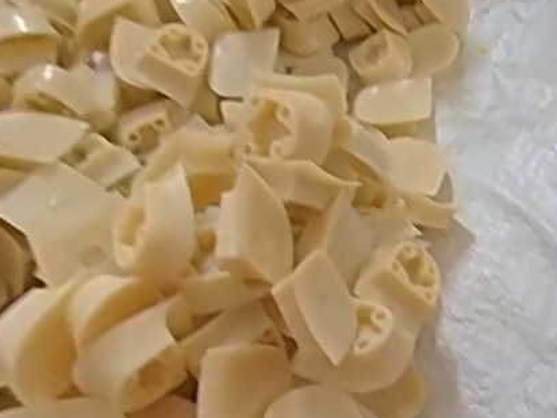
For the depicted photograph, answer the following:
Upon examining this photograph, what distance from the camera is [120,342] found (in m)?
0.326

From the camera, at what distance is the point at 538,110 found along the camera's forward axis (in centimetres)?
45.6

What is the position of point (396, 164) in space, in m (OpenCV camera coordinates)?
(0.072, -0.026, 0.457)

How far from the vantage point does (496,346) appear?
1.276 feet

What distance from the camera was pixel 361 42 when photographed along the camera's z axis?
20.34 inches

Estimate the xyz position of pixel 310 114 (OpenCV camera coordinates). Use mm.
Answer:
(16, -41, 347)

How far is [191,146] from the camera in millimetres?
354

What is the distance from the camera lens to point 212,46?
0.481 meters

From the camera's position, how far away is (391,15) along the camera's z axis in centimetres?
50.8

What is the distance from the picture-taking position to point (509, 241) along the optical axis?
419 mm

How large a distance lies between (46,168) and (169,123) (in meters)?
0.074

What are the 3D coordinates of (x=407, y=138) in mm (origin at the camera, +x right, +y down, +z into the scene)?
(78, -42, 460)

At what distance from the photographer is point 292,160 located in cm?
33.9
